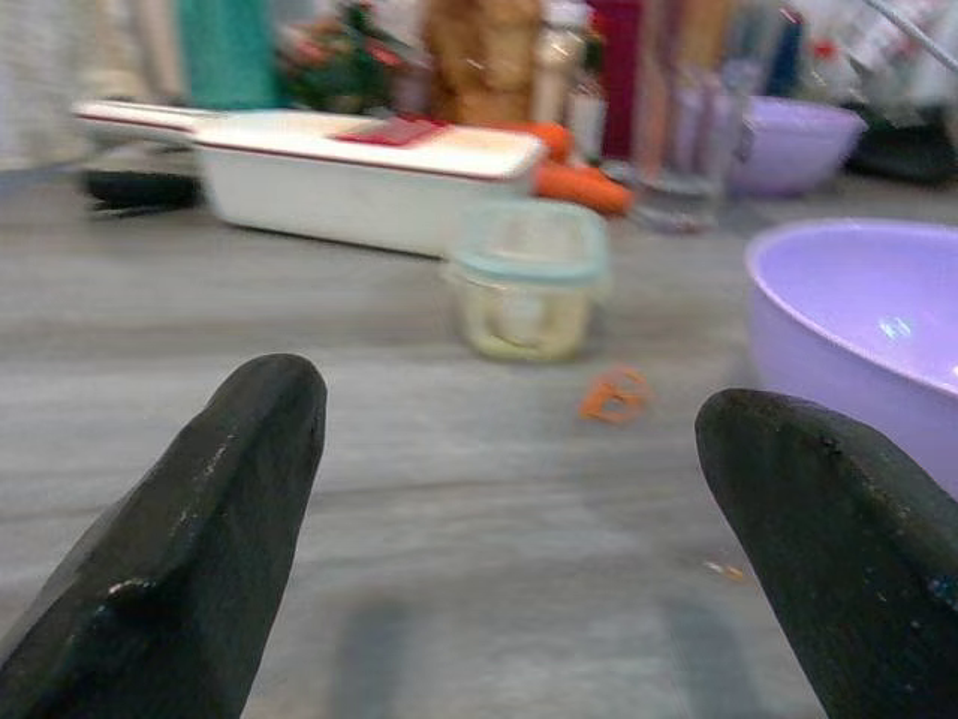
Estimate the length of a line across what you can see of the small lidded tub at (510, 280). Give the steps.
Physical size ≈ 6.7 cm
Endpoints: (446, 280), (608, 280)
Size in the image = 608 − 446 = 162 px
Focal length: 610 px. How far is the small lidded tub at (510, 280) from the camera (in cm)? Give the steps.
Depth = focal length × physical size / size in the image = 610 × 6.7 / 162 = 25.2 cm
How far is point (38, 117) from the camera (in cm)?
62.6
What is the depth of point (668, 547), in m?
0.176
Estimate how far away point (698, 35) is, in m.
0.349
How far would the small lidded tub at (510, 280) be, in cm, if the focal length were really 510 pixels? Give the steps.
Depth = focal length × physical size / size in the image = 510 × 6.7 / 162 = 21.1 cm
